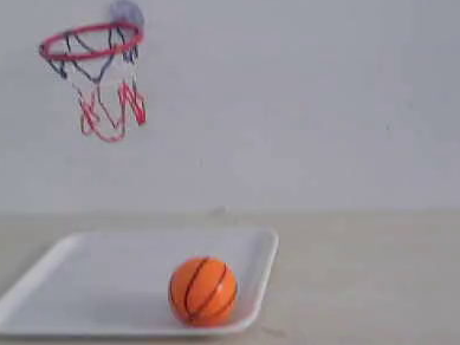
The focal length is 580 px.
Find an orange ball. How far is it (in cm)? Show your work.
Pixel: (203, 291)
Edge pixels: (168, 293), (237, 293)
Span in the image = 237 - 168 = 69 px
Real span ≈ 5.8 cm
Depth = focal length · real span / span in the image = 580 · 5.8 / 69 = 48.8 cm
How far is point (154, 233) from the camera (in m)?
0.70
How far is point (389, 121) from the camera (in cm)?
64.9
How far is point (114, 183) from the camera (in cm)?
73.9
